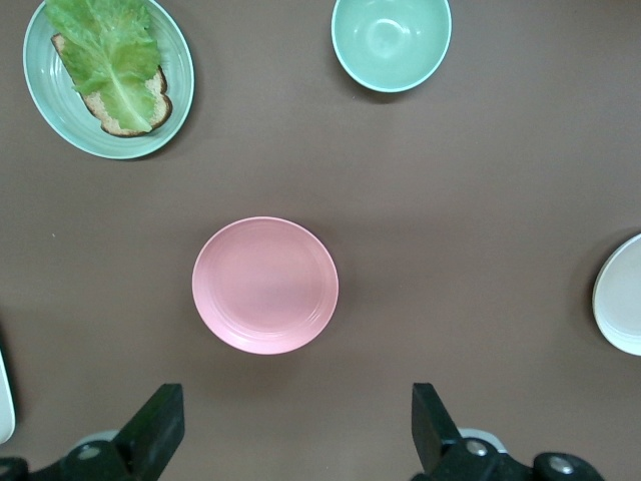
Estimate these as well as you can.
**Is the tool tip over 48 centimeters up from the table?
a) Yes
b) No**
b

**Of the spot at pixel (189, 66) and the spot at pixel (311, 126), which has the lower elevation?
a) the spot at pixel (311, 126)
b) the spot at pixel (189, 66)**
a

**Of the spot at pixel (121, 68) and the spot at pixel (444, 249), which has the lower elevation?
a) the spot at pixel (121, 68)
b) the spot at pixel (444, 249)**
b

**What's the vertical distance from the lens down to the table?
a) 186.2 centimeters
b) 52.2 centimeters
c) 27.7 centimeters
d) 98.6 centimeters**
b

